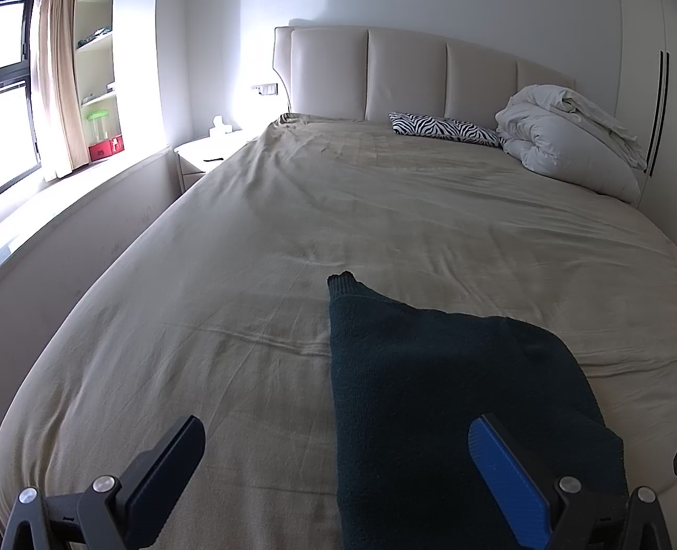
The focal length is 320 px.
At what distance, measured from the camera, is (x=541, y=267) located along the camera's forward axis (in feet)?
1.517

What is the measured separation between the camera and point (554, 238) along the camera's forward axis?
56.5cm

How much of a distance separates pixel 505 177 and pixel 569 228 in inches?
15.26

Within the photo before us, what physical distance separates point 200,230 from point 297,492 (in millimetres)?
440

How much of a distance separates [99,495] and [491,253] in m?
0.538

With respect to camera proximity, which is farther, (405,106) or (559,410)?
(405,106)

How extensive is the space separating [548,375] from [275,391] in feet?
0.801

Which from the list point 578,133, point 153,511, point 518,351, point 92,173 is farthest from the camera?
point 92,173

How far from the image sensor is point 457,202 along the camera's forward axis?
66.8 cm

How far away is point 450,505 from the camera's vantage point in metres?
0.145

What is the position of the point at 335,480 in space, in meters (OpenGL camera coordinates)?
(-0.002, -0.142, -0.190)

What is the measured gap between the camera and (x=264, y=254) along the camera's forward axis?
0.430 m

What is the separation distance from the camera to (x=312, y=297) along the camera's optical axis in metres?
0.356

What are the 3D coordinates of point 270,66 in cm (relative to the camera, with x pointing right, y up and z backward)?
(-42.4, 136.7, -171.8)

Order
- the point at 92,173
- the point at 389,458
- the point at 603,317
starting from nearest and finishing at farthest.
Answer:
the point at 389,458 → the point at 603,317 → the point at 92,173

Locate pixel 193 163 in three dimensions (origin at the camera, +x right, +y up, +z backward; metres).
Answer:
(-0.835, 0.679, -1.664)

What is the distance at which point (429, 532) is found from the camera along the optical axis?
0.438ft

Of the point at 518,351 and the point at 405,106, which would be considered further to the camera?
the point at 405,106

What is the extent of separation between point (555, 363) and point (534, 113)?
1.326 meters

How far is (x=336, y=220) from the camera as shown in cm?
53.4

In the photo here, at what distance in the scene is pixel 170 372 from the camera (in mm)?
257

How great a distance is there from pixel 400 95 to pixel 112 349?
1861mm

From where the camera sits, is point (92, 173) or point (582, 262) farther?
point (92, 173)
